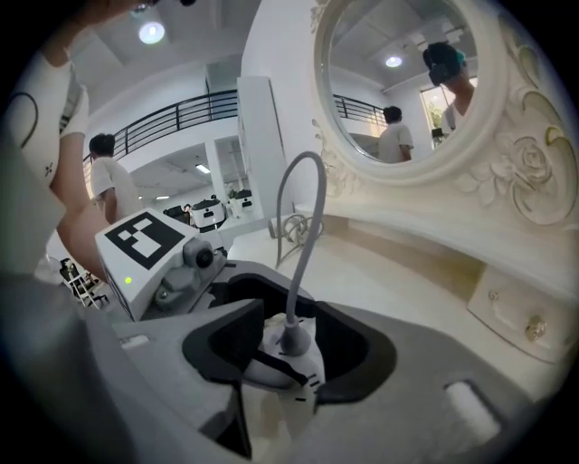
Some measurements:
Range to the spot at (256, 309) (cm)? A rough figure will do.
9 cm

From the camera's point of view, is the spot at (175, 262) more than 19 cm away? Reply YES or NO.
NO

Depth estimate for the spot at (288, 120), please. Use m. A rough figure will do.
0.70 m

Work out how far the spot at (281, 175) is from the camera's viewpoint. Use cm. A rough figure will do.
98 cm

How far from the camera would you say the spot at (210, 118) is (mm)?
2433 mm

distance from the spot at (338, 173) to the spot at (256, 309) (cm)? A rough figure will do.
46 cm

